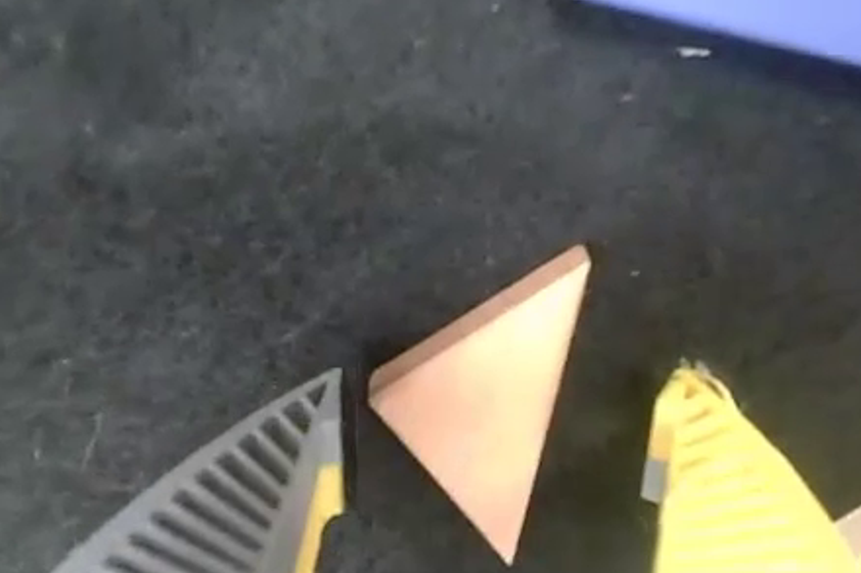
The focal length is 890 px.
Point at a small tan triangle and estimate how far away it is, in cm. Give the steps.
Position in the image: (466, 399)
Edge pixels: (388, 363), (553, 406)
Apparent span = sqrt((553 - 388)^2 + (406 - 363)^2) = 171 px
True span: about 2.4 cm
Depth = focal length * true span / apparent span = 890 * 2.4 / 171 = 12.5 cm
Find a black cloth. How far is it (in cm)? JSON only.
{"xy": [188, 102], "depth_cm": 10.5}
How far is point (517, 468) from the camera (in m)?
0.13
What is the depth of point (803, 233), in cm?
11.5
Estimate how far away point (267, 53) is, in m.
0.10
